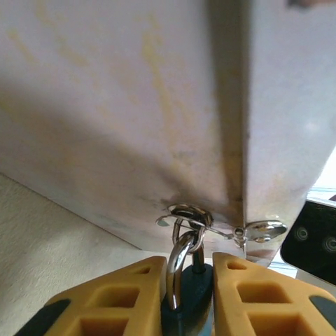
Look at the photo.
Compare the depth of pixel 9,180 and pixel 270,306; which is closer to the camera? pixel 270,306
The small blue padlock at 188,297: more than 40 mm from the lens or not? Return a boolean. true
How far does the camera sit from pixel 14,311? 91 mm
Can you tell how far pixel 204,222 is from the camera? 77 mm
